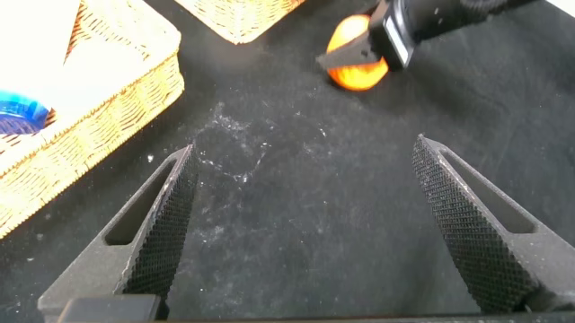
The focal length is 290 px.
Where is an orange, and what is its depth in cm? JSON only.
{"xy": [356, 77], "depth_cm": 32.5}
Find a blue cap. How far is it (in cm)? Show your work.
Location: (22, 111)
Endpoints: (24, 96), (24, 133)
Apparent span = 133 - 96 = 37 px
Real span: about 3.2 cm
Depth = focal length * real span / apparent span = 290 * 3.2 / 37 = 25.1 cm
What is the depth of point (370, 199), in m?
0.30
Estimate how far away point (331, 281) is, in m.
0.26
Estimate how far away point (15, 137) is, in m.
0.25
